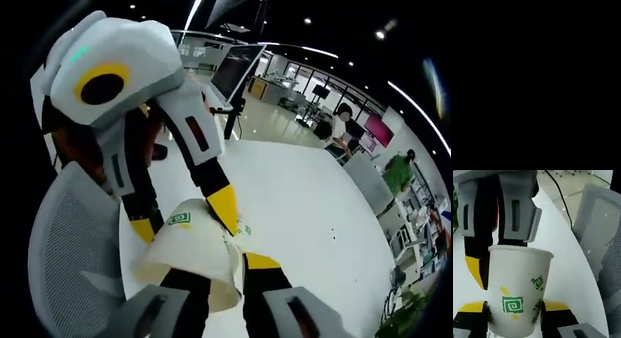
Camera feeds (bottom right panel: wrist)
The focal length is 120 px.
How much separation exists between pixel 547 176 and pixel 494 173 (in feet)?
11.71

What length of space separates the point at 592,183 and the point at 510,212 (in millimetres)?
289

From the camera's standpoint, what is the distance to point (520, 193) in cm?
8.7

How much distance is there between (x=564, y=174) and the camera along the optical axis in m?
2.63

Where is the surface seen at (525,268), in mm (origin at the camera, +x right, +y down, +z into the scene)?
(-8, 11, 84)

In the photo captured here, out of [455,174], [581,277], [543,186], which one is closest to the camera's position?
[455,174]

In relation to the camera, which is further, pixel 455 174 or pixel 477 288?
pixel 477 288

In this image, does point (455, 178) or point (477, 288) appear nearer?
point (455, 178)

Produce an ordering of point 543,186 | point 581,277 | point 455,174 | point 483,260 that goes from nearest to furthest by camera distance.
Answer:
point 455,174, point 483,260, point 581,277, point 543,186

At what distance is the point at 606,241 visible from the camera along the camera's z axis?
32.6 centimetres

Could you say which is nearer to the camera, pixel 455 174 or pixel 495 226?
pixel 455 174

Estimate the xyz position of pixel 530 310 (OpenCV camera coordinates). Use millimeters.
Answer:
(-3, 49, 91)

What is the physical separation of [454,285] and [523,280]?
0.47 m

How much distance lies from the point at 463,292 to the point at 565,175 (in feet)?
11.19

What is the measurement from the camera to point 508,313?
0.275 ft

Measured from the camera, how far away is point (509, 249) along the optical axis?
83 millimetres

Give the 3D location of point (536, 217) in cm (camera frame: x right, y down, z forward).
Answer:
(0.0, -3.2, 9.8)

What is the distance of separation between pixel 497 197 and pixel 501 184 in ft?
0.08

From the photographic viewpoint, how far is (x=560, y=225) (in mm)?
421

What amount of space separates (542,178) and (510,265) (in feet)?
11.73

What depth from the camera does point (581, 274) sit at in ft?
0.96

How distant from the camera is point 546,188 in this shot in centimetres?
238.8

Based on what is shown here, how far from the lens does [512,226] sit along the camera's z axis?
99 mm
